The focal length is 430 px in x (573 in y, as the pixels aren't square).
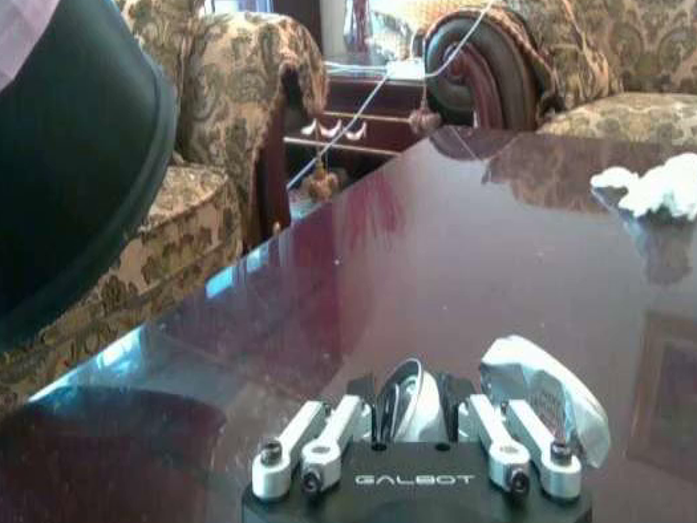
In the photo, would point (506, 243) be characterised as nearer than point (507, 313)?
No

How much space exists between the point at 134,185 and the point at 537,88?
1.13 m

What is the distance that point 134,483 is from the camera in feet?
0.67

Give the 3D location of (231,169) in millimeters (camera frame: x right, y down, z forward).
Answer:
(-245, -148, 935)

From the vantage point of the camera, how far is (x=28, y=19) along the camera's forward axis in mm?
204

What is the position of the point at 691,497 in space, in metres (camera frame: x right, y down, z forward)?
(0.143, 0.074, 0.170)

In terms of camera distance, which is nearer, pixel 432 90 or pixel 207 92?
pixel 207 92

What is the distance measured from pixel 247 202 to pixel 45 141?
2.335 ft

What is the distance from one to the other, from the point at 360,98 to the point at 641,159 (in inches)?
39.56

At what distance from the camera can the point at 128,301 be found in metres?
0.71

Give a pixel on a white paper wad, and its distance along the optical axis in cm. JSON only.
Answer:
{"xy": [653, 186], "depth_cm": 41.1}

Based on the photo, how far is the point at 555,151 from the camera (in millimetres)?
633

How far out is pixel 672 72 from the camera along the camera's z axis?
130.5cm

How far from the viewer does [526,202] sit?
1.524 ft

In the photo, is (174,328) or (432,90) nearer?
(174,328)

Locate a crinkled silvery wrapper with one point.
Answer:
(550, 396)

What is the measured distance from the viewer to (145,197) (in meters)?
0.28

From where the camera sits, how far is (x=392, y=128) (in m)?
1.40

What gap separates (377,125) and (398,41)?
0.35 m
